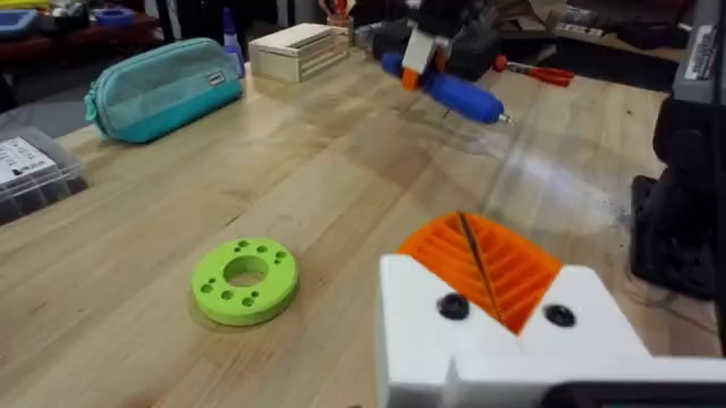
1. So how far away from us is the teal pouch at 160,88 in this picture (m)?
0.573 metres
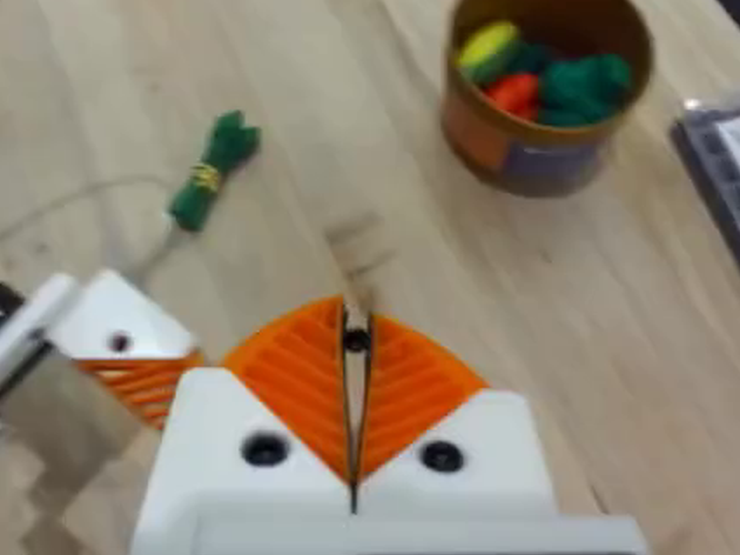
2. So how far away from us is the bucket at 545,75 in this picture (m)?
0.449 metres
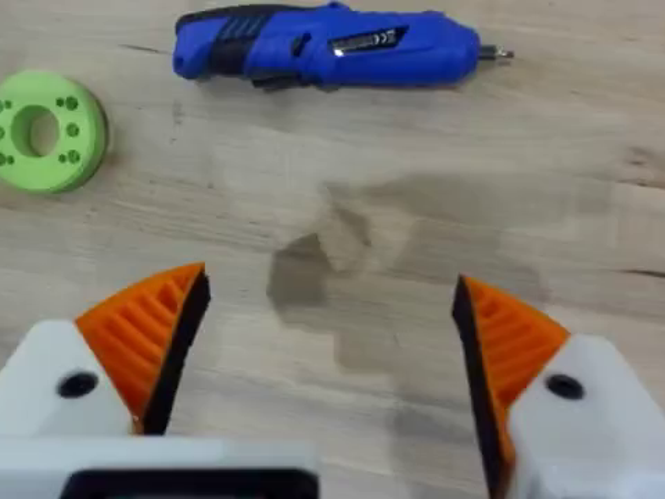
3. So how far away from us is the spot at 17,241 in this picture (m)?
0.386 metres
